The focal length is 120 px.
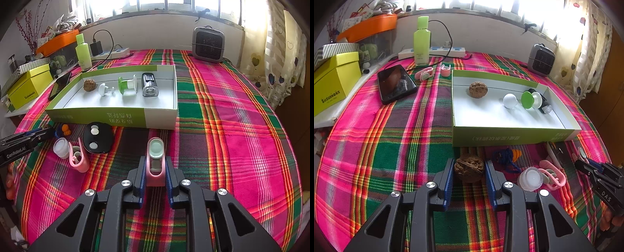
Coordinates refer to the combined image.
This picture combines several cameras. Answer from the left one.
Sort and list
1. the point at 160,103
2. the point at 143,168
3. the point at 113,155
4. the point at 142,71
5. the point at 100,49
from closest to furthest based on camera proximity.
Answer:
the point at 143,168 → the point at 113,155 → the point at 160,103 → the point at 142,71 → the point at 100,49

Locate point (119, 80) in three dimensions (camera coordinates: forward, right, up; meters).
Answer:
(0.193, -0.062, 0.088)

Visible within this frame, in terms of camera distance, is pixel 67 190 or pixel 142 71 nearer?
pixel 67 190

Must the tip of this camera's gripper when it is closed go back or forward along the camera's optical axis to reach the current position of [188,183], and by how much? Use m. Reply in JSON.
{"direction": "back", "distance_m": 0.052}

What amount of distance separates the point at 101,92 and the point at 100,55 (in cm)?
35.6

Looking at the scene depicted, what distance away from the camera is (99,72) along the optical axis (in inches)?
9.66

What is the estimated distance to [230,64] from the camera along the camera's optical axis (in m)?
0.370

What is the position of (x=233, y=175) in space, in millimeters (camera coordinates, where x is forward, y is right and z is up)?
(110, 93, -54)

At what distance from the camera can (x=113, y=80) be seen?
260 mm

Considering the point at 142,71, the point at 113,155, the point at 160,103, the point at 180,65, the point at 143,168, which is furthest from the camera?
the point at 180,65

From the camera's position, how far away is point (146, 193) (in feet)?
0.357

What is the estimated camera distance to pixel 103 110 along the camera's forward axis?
0.142 meters

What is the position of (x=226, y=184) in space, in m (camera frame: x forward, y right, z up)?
(0.106, 0.081, -0.061)

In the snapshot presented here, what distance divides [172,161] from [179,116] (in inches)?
2.91

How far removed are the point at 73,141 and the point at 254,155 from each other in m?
0.271

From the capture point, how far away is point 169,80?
241 mm

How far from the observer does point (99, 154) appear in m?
0.139

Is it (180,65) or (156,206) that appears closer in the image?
(156,206)

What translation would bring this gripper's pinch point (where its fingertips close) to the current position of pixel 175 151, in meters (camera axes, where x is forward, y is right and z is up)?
(0.009, 0.024, 0.012)

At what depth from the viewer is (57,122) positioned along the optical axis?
0.185 metres

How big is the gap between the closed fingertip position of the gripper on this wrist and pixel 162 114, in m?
0.056

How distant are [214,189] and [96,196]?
4.43 inches

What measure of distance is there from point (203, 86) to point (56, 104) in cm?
31.8

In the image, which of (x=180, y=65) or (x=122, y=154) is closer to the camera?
(x=122, y=154)

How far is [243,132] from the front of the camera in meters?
0.148

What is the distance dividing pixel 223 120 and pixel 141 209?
0.169m

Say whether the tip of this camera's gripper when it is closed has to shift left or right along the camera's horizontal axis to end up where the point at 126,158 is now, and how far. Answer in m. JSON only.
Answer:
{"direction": "left", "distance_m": 0.034}
